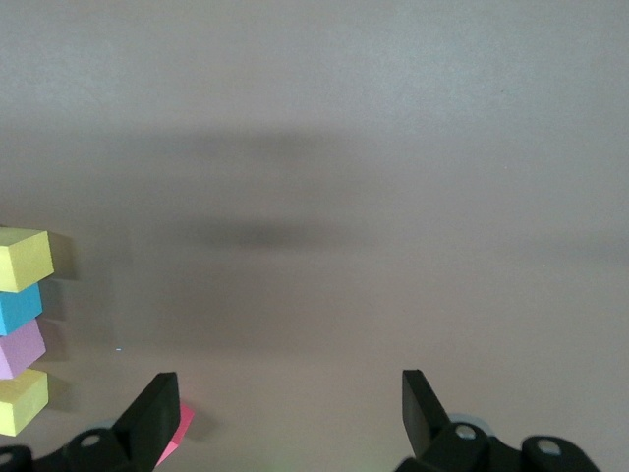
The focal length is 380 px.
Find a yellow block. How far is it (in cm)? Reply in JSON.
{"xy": [25, 248], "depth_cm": 45.5}
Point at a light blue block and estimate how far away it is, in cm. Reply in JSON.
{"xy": [21, 307], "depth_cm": 48.9}
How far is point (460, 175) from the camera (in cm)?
41.9
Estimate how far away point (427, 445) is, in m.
0.117
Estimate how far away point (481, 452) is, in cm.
9.7
